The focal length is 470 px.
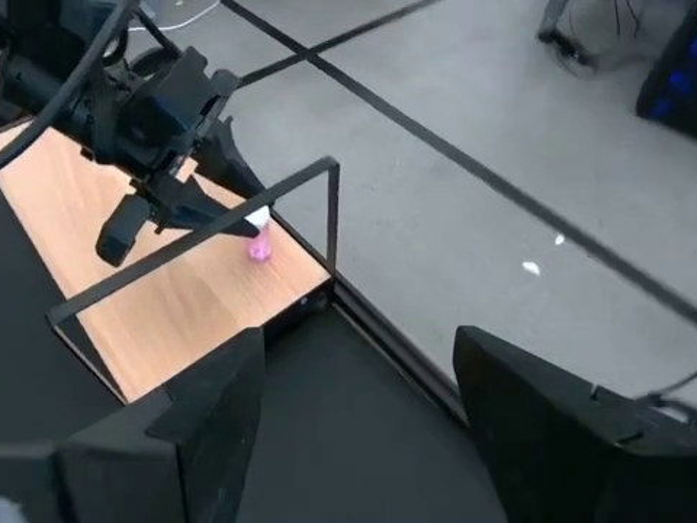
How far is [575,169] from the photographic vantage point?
72.43 inches

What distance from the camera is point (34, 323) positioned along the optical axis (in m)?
0.427

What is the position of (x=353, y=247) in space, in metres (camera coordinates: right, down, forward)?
(0.014, -0.046, 1.579)

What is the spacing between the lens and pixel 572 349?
1.386 meters

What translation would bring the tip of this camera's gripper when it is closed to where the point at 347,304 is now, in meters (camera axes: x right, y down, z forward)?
(-0.004, 0.021, 0.333)

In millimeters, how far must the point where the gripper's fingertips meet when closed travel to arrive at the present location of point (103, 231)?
252

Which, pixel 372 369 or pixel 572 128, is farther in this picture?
pixel 572 128

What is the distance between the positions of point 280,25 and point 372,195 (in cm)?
129.9

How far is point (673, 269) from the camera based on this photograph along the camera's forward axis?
1570 mm

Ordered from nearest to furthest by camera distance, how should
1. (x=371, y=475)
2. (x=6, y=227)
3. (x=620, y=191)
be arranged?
(x=371, y=475), (x=6, y=227), (x=620, y=191)

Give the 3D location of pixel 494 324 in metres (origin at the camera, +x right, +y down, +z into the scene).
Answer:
(0.429, 0.187, 1.425)

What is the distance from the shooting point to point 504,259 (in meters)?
1.571

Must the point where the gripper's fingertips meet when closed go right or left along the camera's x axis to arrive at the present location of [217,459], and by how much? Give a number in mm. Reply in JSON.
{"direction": "left", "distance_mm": 22}

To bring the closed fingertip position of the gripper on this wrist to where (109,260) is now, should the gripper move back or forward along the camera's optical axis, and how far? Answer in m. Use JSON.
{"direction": "forward", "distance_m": 0.207}

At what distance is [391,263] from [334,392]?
3.788 ft

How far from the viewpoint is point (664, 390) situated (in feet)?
4.339

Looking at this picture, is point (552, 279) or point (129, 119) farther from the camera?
point (552, 279)

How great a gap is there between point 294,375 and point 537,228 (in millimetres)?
1434

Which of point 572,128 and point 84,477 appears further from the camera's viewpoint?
point 572,128

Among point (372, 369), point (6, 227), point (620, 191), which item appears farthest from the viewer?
point (620, 191)

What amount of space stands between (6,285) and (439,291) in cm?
121.6

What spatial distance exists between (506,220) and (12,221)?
149.9cm

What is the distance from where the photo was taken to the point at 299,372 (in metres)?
0.416

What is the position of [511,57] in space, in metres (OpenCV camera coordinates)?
(0.777, -0.977, 2.305)

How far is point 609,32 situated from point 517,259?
1.589 meters

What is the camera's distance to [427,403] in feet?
1.337

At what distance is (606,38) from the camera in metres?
2.388
